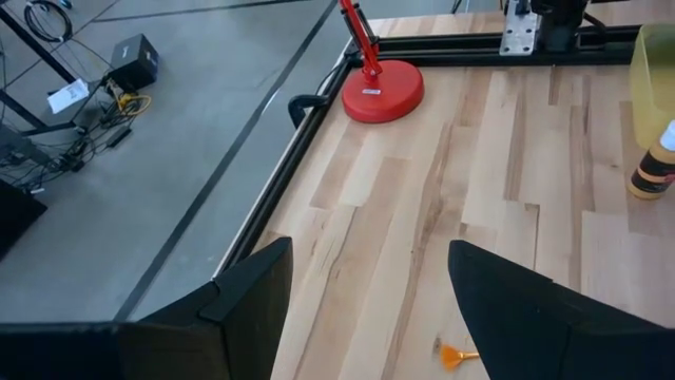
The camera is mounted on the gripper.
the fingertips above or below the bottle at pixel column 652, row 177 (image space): Below.
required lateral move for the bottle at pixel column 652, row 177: Right.
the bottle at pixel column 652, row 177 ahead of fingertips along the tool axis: 25 cm.
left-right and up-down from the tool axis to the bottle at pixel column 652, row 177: Right by 33 cm, then down by 5 cm.
